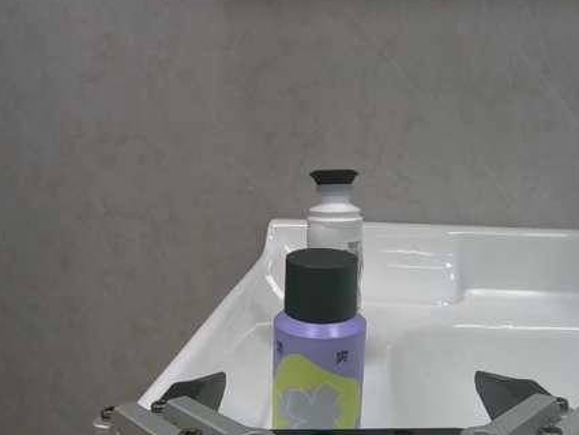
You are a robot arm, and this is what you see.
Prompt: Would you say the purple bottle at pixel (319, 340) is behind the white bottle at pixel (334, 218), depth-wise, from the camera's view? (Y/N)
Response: N

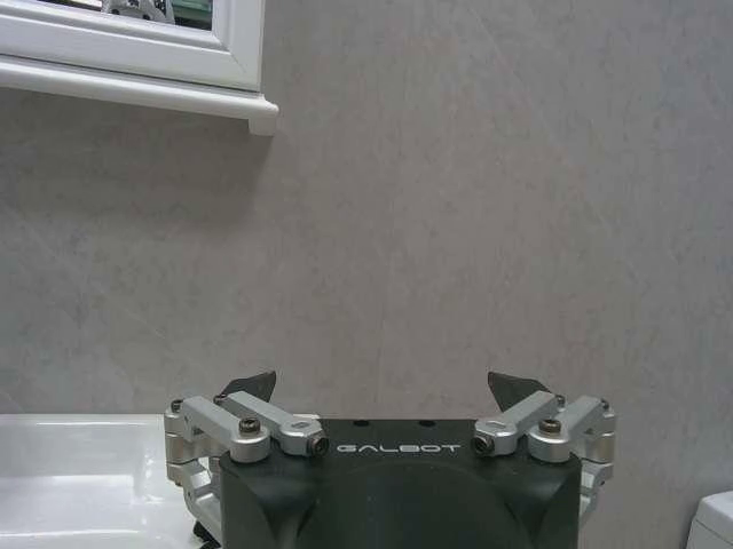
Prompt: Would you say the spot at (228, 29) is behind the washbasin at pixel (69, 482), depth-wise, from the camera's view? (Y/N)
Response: N

